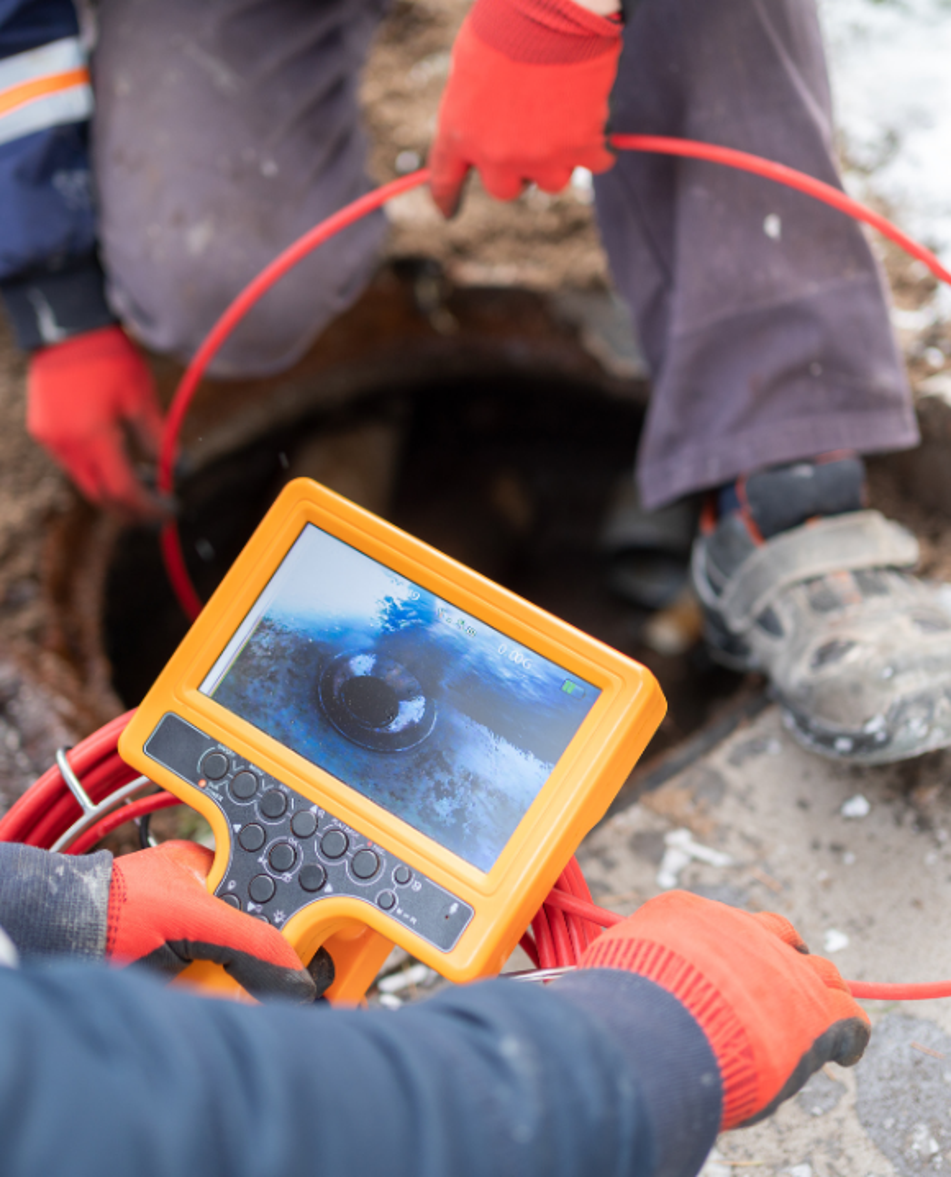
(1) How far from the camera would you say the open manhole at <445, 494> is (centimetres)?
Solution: The depth is 118.3 centimetres.
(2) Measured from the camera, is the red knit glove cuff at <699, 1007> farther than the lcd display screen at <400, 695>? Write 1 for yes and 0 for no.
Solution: 0
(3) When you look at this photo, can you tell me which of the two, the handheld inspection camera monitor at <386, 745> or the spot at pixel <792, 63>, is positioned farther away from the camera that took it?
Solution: The farther one is the spot at pixel <792, 63>.
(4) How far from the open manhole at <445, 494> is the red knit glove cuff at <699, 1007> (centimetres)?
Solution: Best guess: 80.4 centimetres.
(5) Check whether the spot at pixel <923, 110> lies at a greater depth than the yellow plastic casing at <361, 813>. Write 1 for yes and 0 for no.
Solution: 1
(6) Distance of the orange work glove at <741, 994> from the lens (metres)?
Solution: Its depth is about 0.441 metres.
